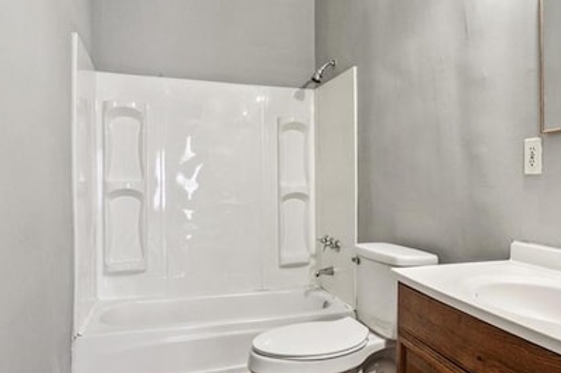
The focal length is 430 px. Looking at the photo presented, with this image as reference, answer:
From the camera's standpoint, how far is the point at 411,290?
1261 mm

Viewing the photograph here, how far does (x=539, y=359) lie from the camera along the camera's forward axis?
0.76 meters

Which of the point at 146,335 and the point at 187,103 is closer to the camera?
the point at 146,335

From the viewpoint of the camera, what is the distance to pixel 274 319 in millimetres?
2586

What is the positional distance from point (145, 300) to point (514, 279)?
2.44 m

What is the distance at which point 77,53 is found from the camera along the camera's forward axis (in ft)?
7.93

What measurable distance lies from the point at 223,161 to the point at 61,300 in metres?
1.46

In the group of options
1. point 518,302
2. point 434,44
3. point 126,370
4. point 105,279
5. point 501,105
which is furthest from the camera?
point 105,279

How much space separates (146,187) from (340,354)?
77.5 inches

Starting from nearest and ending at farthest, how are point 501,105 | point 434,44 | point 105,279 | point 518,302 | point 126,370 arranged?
point 518,302
point 501,105
point 434,44
point 126,370
point 105,279

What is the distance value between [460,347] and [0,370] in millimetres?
1243

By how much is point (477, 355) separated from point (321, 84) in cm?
261

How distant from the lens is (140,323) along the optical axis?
2.92 meters

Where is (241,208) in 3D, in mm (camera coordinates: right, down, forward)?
(-265, 163, 3255)

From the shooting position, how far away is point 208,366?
2.47 m

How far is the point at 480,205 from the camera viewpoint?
158 centimetres

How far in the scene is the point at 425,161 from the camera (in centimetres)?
194

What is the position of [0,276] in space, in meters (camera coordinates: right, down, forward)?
(-0.76, 0.25, 1.32)

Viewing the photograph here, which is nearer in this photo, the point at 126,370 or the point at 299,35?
the point at 126,370

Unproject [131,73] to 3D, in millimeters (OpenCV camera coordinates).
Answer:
(-996, -771, 3164)

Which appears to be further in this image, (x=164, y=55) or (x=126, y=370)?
(x=164, y=55)

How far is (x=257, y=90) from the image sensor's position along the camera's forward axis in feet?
10.8

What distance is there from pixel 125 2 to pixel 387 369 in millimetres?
2882
